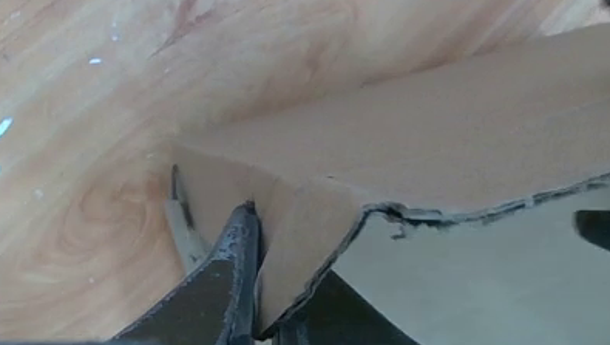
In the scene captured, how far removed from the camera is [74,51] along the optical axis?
0.727 feet

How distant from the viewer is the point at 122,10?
22.8 centimetres

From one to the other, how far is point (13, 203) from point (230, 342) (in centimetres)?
16.4

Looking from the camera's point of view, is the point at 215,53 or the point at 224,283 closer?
the point at 224,283

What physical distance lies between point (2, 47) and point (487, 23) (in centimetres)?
20.1

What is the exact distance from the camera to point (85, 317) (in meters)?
0.23

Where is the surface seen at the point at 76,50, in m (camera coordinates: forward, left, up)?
(0.222, 0.078, 0.042)

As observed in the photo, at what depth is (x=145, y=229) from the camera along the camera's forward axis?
0.778 feet

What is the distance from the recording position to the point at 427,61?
0.28 metres

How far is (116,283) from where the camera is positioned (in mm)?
234

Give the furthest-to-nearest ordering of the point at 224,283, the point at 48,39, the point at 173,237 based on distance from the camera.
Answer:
the point at 173,237, the point at 48,39, the point at 224,283

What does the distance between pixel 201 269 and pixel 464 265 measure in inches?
6.18

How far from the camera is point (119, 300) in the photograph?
23.5 cm

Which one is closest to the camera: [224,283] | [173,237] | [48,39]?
[224,283]

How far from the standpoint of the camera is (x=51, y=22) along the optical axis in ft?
0.71

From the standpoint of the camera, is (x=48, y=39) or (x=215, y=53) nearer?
(x=48, y=39)

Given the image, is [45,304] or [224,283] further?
[45,304]

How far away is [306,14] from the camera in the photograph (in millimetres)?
258

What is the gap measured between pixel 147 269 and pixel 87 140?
0.05m

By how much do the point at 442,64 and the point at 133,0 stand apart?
0.13 metres

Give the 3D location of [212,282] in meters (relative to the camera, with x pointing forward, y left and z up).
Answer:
(0.100, 0.014, -0.016)

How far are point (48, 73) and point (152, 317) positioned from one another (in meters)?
0.16

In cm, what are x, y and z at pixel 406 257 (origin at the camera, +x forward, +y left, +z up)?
(24.4, -3.6, -3.0)
